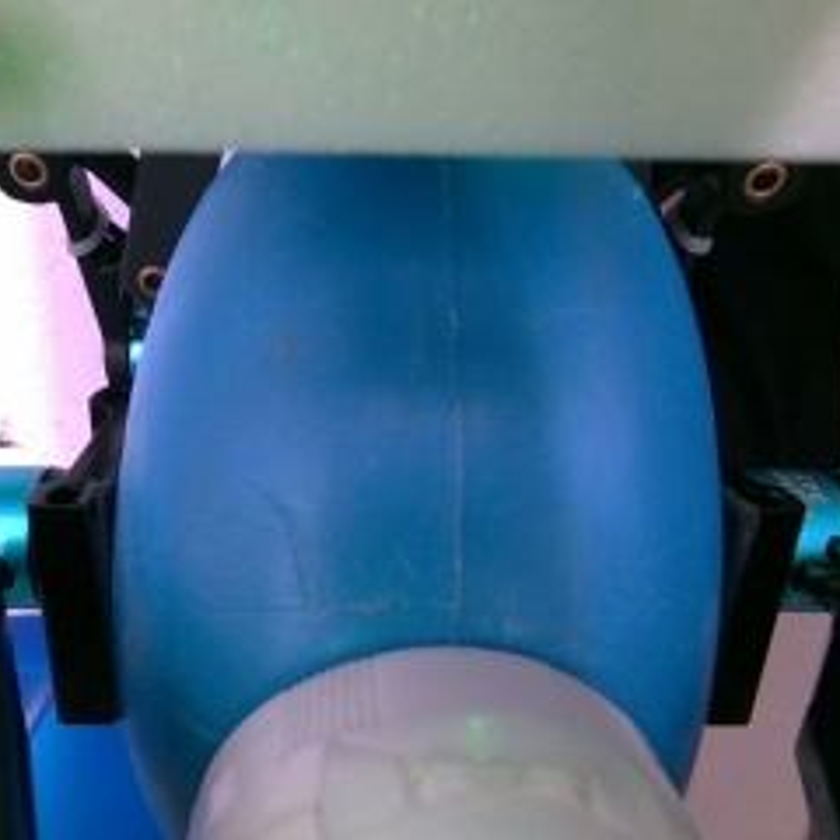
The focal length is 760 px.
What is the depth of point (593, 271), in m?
0.068
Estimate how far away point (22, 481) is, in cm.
8.9
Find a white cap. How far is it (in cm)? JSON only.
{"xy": [439, 743], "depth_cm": 5.3}
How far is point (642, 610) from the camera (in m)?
0.066
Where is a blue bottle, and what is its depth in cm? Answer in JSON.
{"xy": [421, 463], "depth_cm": 6.4}
